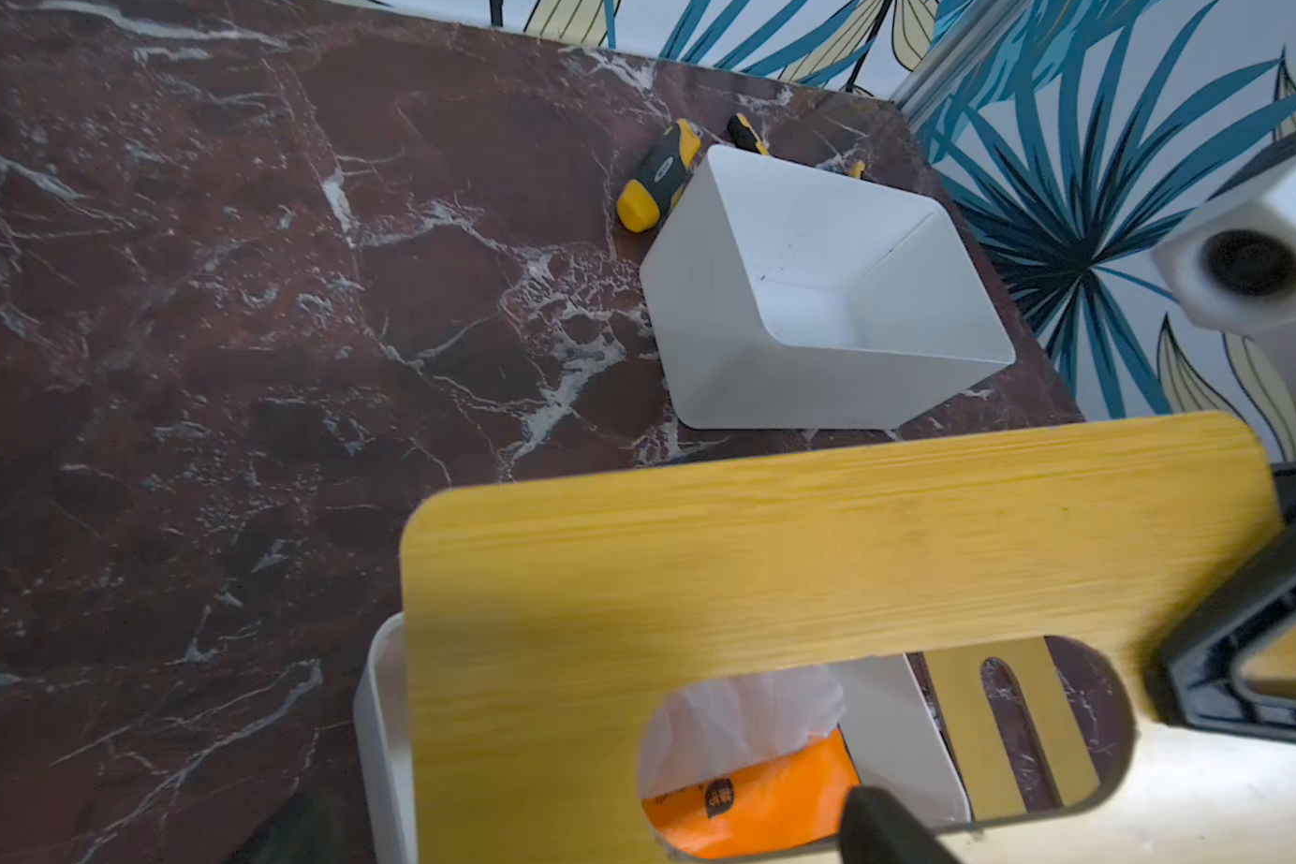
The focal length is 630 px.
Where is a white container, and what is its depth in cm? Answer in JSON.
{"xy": [816, 295], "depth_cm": 50.3}
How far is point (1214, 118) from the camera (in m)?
0.555
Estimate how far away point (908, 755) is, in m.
0.266
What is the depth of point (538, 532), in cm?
14.0
